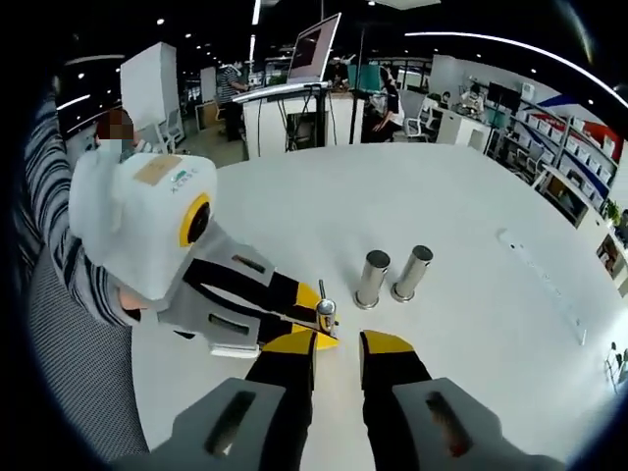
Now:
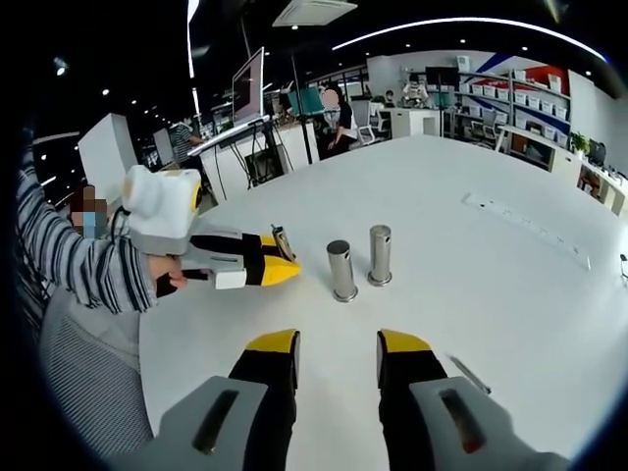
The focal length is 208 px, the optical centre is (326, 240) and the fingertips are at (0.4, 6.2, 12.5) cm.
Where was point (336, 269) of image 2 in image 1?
[368, 278]
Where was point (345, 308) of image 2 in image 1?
[362, 315]
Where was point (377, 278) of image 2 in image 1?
[400, 293]
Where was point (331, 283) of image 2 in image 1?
[354, 285]
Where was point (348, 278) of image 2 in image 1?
[376, 288]
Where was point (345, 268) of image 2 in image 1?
[377, 280]
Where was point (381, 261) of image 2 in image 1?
[411, 281]
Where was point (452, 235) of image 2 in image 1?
[478, 269]
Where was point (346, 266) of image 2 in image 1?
[379, 278]
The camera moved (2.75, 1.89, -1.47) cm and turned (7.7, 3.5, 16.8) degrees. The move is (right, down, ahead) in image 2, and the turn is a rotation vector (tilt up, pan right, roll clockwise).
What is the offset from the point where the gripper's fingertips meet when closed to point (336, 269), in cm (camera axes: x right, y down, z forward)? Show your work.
Same point in image 1: (368, 278)
Lens distortion: small
With the camera's turn undone = (368, 278) rotated by (-7.7, -3.5, -16.8) degrees = (370, 294)
Disparity in x = 370 - 336 = 34 px
Pixels from centre = 370 - 326 = 44 px
Depth = (focal length * move right - pixels from centre * move ahead) / disparity = (208 * 2.75 - 44 * (-1.47)) / 34 = (572 - (-64.68)) / 34 = 636.68 / 34 = 18.7 cm
Right of the camera = (x - centre x) * depth / focal length = (336 - 326) * 18.7 / 208 = 0.9 cm
Down from the camera = (y - centre y) * depth / focal length = (269 - 240) * 18.7 / 208 = 2.6 cm
Offset = (right, down, depth) - fingertips = (0.9, 2.6, 18.7) - (0.4, 6.2, 12.5) = (0.5, -3.6, 6.2) cm
Between the fingers? no
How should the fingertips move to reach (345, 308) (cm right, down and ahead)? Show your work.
Same point in image 1: (362, 315)
Lens distortion: small
With the camera's turn undone = (362, 315) rotated by (-7.7, -3.5, -16.8) degrees = (376, 334)
Disparity in x = 376 - 345 = 31 px
Pixels from centre = 376 - 326 = 50 px
Depth = (focal length * move right - pixels from centre * move ahead) / disparity = (208 * 2.75 - 50 * (-1.47)) / 31 = (572 - (-73.5)) / 31 = 645.5 / 31 = 20.8 cm
Right of the camera ~ 2.0 cm
Down from the camera ~ 7.1 cm
Offset = (right, down, depth) - fingertips = (2.0, 7.1, 20.8) - (0.4, 6.2, 12.5) = (1.6, 0.9, 8.3) cm
Between the fingers? no
